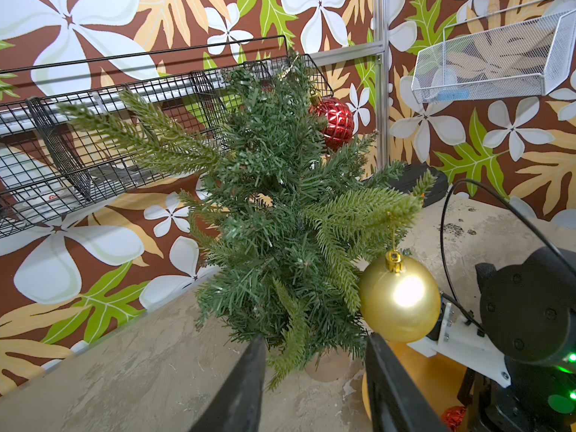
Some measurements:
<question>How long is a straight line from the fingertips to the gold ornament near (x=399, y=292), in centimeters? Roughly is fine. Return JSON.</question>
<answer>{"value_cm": 9}</answer>
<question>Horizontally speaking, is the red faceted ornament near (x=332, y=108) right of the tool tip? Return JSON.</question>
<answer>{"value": true}</answer>
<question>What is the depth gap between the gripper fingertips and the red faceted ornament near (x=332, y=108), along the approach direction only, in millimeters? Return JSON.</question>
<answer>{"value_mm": 197}</answer>
